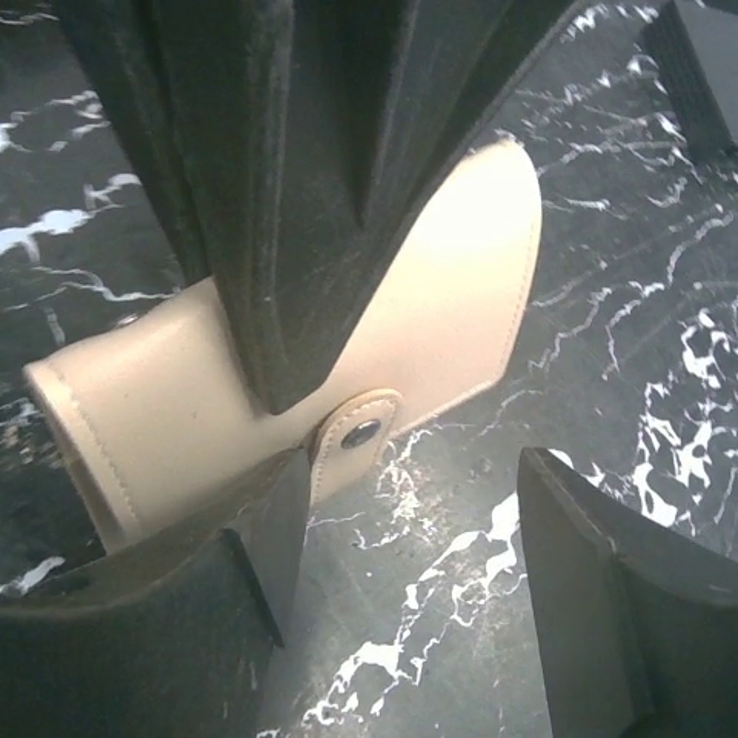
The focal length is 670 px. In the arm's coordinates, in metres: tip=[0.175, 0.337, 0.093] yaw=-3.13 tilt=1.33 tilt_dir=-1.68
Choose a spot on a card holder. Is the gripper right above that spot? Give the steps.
Card holder: at (182, 400)
Spot straight below the gripper: (379, 458)
Offset right in the image ≈ -0.046 m
Offset up in the image ≈ -0.004 m
Image right, in the arm's axes = (cos(yaw), sin(yaw)) = (cos(-3.13), sin(-3.13)) = (-1.000, -0.012)
Image up, in the arm's axes = (-sin(yaw), cos(yaw)) = (0.012, -1.000)
Move = offset right · image right + offset up · image up = -0.046 · (-1.000, -0.012) + (-0.004) · (0.012, -1.000) = (0.046, 0.005) m
New position = tip + move = (0.175, 0.337) + (0.046, 0.005) = (0.221, 0.342) m
Distance to move = √(0.046² + 0.005²) = 0.046 m
Lined up (within 0.02 m)? 0.046 ≥ 0.02, so no
